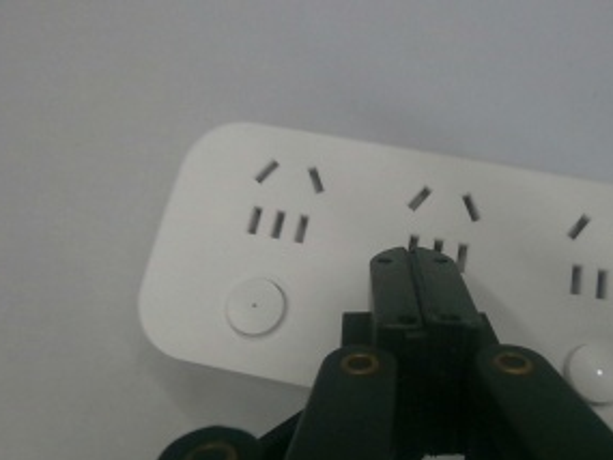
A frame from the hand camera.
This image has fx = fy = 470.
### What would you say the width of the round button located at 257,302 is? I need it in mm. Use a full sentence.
To fit around the round button located at 257,302, the fingers should spread 14 millimeters.

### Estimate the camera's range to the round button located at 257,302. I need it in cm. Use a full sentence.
The z-distance from the camera to the round button located at 257,302 is 11.5 centimeters.

